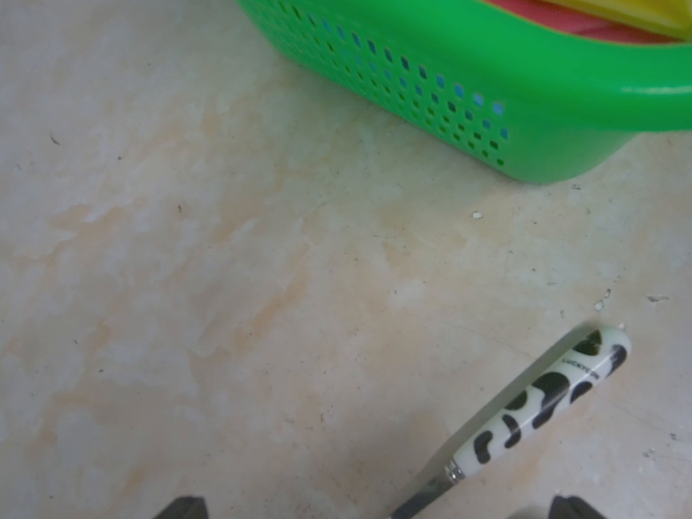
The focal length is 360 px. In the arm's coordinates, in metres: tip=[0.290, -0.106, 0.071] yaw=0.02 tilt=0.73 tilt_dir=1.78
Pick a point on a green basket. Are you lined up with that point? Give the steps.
Green basket: at (537, 84)
Spot straight below the gripper: (387, 462)
Offset right in the image ≈ 0.044 m
Offset up in the image ≈ 0.085 m
Image right, in the arm's axes = (cos(yaw), sin(yaw)) = (cos(0.02), sin(0.02)) = (1.000, 0.020)
Image up, in the arm's axes = (-sin(yaw), cos(yaw)) = (-0.020, 1.000)
Move = offset right * image right + offset up * image up = 0.044 * (1.000, 0.020) + 0.085 * (-0.020, 1.000) = (0.042, 0.086) m
Goal = tip + move = (0.290, -0.106) + (0.042, 0.086) = (0.332, -0.020) m
Length of the move = sqrt(0.042^2 + 0.086^2) = 0.096 m
Lined up (within 0.02 m)? 0.096 >= 0.02, so no
